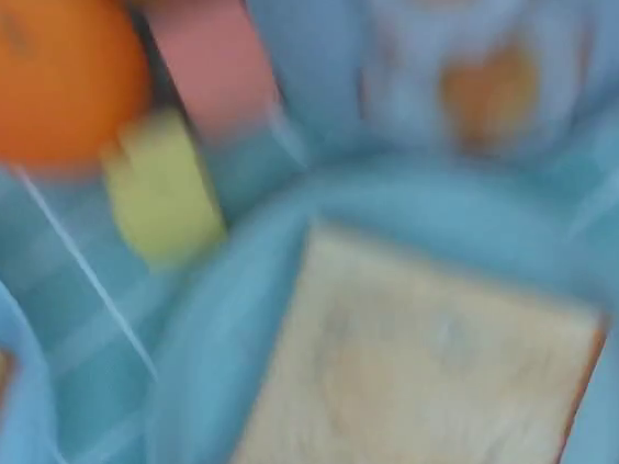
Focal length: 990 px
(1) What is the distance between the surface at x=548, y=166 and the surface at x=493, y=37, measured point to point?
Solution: 0.058 m
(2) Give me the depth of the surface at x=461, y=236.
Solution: 0.393 m
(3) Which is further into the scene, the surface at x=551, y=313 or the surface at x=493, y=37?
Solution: the surface at x=493, y=37
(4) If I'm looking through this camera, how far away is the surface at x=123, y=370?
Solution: 0.393 m
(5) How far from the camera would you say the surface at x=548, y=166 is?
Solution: 0.402 m
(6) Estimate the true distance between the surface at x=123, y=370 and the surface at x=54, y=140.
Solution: 0.093 m
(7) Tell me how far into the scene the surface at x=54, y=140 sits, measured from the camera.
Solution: 0.377 m
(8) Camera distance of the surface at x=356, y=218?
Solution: 0.391 m
